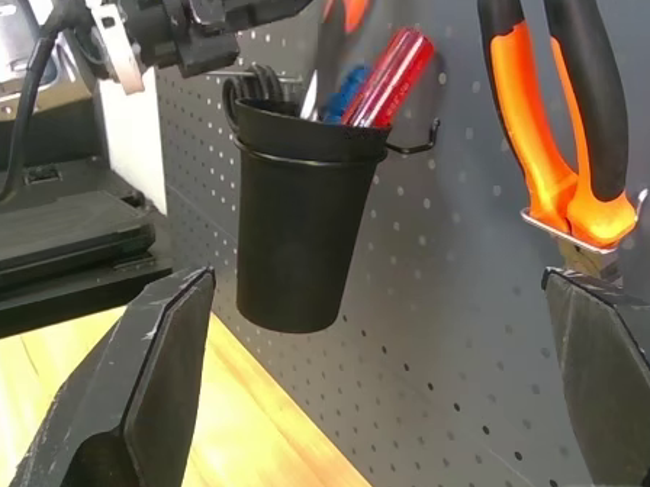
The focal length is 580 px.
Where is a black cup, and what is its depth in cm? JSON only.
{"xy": [306, 171], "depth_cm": 28.1}
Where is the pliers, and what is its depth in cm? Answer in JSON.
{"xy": [583, 205], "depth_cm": 22.0}
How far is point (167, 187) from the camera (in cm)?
74.1
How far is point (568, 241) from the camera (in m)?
0.236
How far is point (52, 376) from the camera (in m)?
0.576
